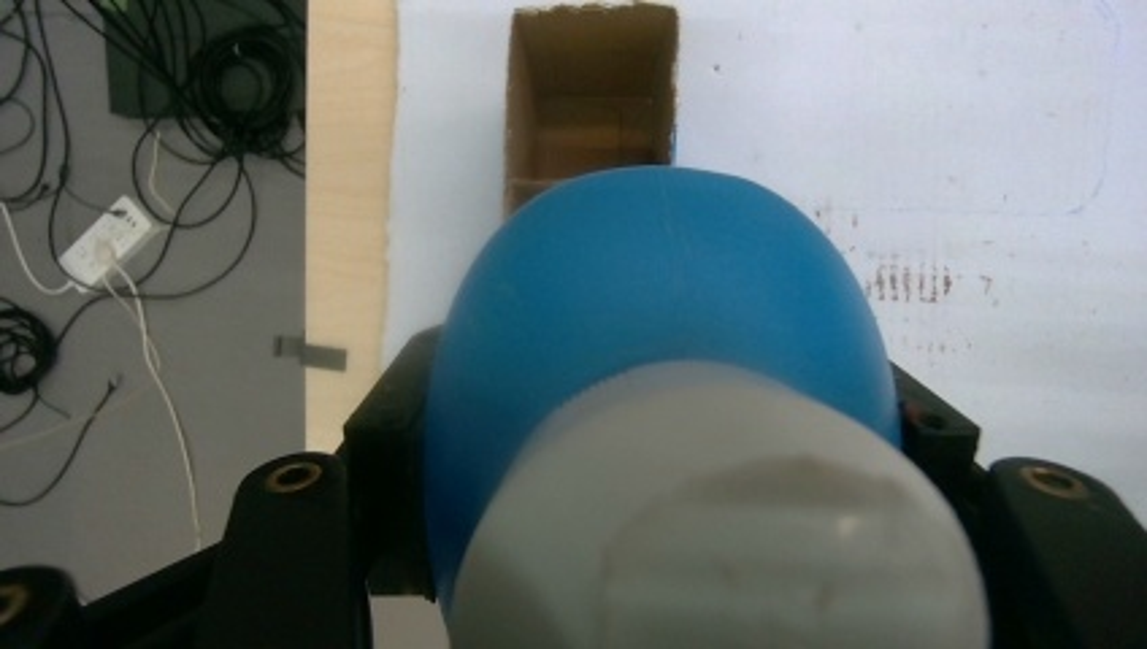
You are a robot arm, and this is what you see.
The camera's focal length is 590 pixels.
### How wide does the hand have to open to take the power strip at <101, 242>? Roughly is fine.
0.11 m

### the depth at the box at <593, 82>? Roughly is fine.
0.46 m

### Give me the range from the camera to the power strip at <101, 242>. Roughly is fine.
1.31 m

